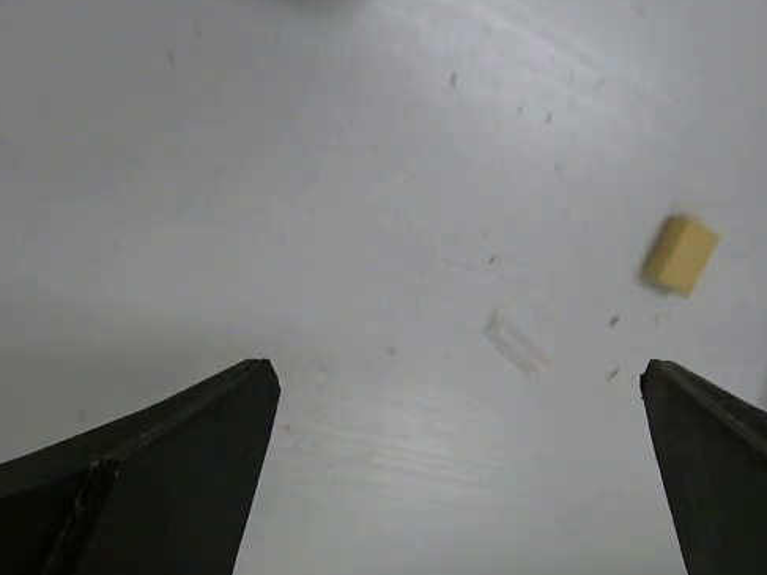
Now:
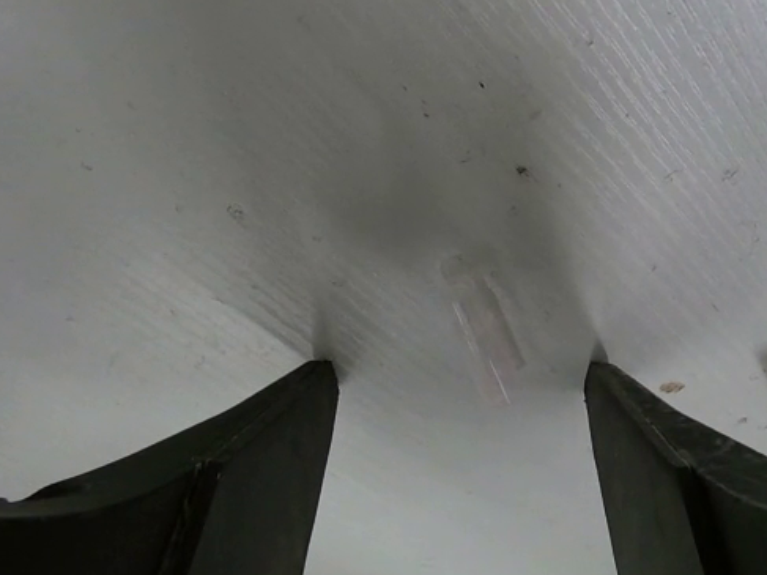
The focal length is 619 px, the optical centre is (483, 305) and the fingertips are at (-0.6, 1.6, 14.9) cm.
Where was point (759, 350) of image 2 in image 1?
[633, 276]
